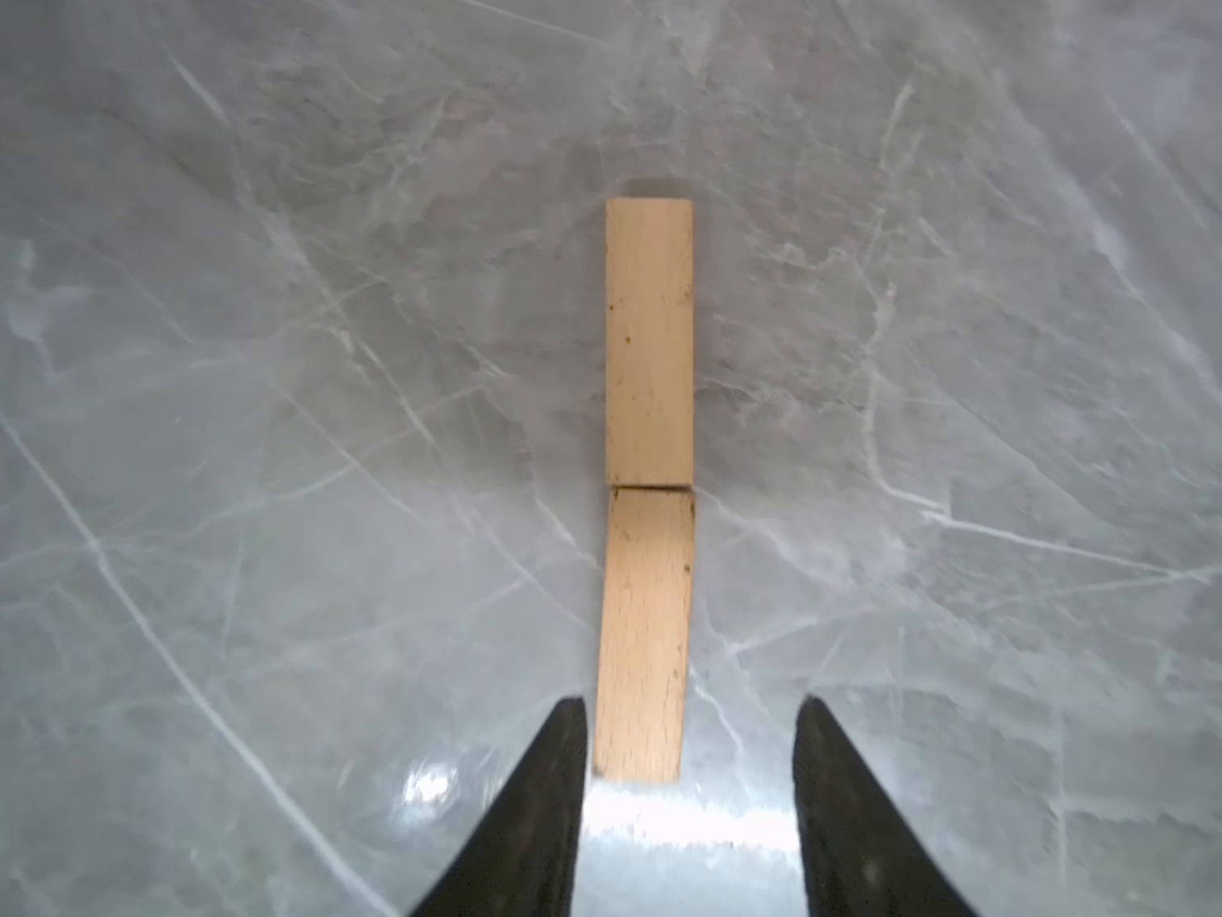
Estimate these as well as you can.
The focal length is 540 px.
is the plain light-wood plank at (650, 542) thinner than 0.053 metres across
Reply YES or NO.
YES

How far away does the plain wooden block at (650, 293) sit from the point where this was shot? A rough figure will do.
I'd estimate 0.15 metres.

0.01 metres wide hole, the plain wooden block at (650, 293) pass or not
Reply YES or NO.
NO

